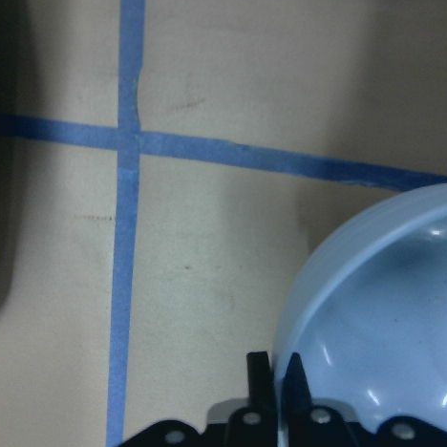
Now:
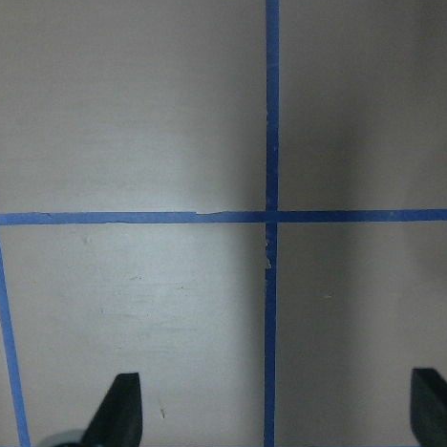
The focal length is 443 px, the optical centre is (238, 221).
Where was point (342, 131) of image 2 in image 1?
out of view
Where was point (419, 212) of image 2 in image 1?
out of view
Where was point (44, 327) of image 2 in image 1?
[184, 341]
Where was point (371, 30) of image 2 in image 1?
out of view
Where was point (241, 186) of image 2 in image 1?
out of view
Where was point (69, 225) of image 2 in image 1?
[278, 176]
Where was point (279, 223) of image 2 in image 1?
out of view
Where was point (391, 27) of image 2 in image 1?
out of view
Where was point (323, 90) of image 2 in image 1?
out of view
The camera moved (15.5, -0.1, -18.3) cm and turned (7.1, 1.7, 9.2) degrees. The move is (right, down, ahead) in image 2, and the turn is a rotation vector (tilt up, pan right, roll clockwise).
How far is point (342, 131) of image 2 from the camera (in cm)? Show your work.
In image 1: out of view, so can't triangulate
Depth by eye: about 35.8 cm
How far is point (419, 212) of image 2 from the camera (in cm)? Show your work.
In image 1: out of view, so can't triangulate
Depth by eye: about 37.5 cm
